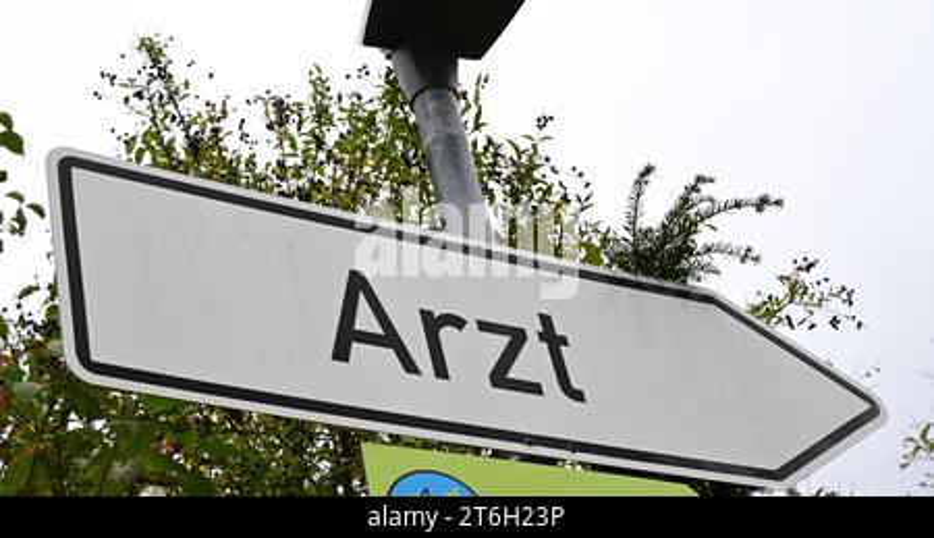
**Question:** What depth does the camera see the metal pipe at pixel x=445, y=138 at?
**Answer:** 2.147 metres.

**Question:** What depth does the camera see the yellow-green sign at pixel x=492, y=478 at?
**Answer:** 1.805 metres.

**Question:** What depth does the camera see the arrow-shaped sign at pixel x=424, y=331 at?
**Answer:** 1.915 metres.

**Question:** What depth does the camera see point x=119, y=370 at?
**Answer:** 1.705 metres.

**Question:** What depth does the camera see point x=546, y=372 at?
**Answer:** 1.961 metres.

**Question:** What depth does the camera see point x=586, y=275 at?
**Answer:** 2.065 metres.

